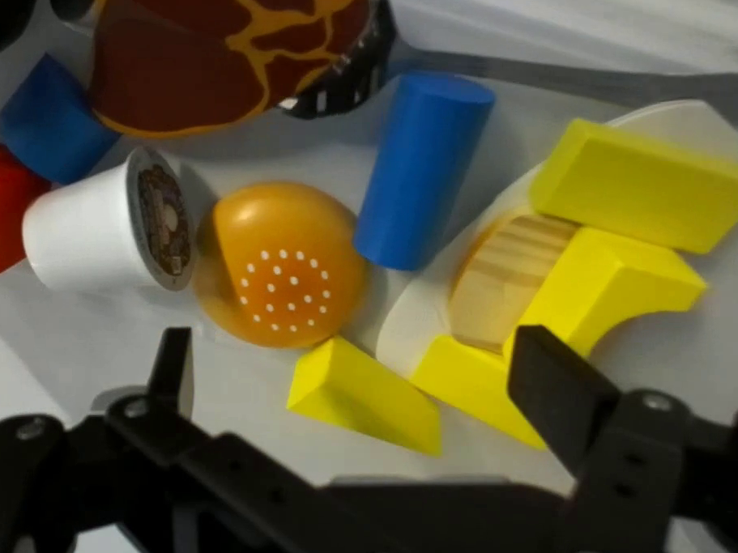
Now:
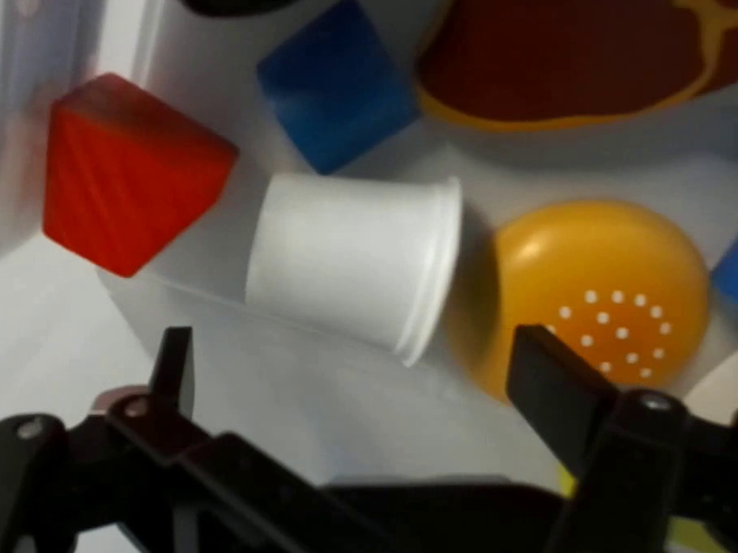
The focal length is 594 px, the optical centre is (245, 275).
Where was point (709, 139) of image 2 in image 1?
[333, 132]
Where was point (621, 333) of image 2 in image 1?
[293, 280]
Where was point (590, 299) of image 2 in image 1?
[265, 256]
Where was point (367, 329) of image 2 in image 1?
[88, 290]
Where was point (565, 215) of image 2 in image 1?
[245, 196]
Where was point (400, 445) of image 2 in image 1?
hidden
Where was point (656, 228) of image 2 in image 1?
[308, 200]
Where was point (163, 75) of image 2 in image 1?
out of view
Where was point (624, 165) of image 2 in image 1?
[282, 155]
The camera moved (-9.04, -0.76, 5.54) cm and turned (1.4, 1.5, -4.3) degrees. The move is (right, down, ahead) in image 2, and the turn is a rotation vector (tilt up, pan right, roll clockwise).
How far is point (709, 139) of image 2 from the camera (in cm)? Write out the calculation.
Same point in image 1: (333, 132)
Lens distortion: small
Corrected for the turn = (333, 132) rotated by (-1.4, -1.5, 4.3) degrees = (327, 154)
Parallax in x = 327 - 709 = -382 px
Pixels from centre = 327 - 245 = 82 px
Depth = (focal length * move right - pixels from centre * move ahead) / parallax = (594 * (-9.04) - 82 * 5.54) / (-382) = (-5369.76 - 454.28) / (-382) = -5824.04 / (-382) = 15.2 cm
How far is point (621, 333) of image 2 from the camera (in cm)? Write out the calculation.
Same point in image 1: (293, 280)
Lens distortion: small
Corrected for the turn = (293, 280) rotated by (-1.4, -1.5, 4.3) degrees = (276, 297)
Parallax in x = 276 - 621 = -345 px
Pixels from centre = 276 - 245 = 31 px
Depth = (focal length * move right - pixels from centre * move ahead) / parallax = (594 * (-9.04) - 31 * 5.54) / (-345) = (-5369.76 - 171.74) / (-345) = -5541.5 / (-345) = 16.1 cm
